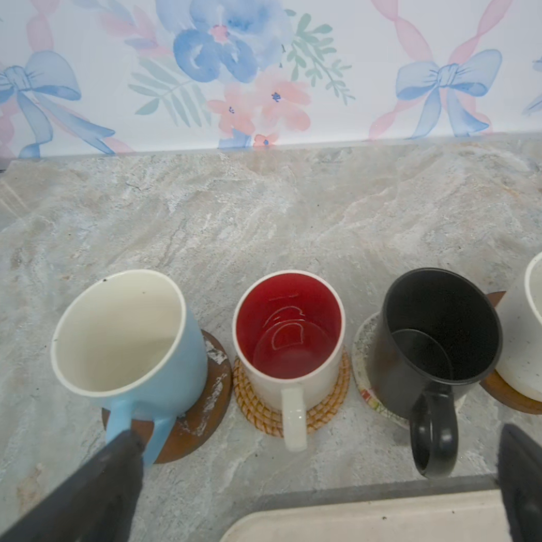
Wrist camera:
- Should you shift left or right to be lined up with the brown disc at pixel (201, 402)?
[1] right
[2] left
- [2] left
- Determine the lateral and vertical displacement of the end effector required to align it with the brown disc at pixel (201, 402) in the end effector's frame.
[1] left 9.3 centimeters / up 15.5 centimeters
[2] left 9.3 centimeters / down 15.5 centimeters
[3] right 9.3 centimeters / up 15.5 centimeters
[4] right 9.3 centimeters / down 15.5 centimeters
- [2] left 9.3 centimeters / down 15.5 centimeters
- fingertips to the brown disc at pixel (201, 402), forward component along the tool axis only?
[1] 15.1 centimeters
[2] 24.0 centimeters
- [1] 15.1 centimeters
